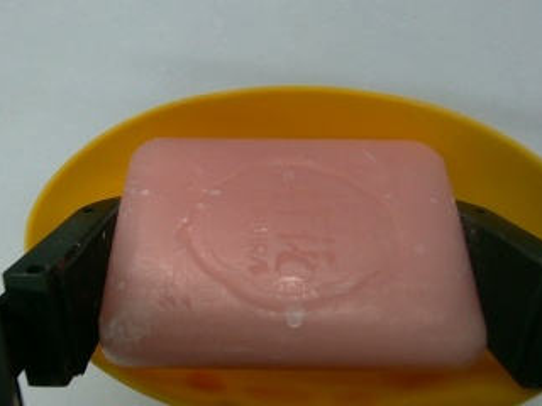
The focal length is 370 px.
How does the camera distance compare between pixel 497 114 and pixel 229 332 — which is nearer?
pixel 229 332

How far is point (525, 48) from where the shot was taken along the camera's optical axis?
0.152 meters

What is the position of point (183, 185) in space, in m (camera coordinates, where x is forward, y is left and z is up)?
(0.077, 0.019, 0.004)

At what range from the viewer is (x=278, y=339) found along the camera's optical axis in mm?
67

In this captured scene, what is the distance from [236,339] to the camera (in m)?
0.067

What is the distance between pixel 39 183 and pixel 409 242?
0.151 metres

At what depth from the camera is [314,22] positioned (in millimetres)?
164

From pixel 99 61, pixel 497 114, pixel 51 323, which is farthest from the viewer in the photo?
pixel 99 61

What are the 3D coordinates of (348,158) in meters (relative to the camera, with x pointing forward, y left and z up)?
(0.081, -0.016, 0.010)

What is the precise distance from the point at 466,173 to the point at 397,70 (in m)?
0.086

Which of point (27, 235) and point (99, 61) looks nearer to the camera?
point (27, 235)

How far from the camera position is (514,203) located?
0.287ft

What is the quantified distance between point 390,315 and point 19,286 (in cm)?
6.6

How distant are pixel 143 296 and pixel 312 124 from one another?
0.055 metres

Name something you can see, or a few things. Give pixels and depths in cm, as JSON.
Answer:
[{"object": "pink soap bar", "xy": [287, 254], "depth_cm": 7.2}]

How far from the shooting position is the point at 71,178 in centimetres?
9.2

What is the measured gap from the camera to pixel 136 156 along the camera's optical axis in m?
0.082

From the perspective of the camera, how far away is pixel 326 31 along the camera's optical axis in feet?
0.531
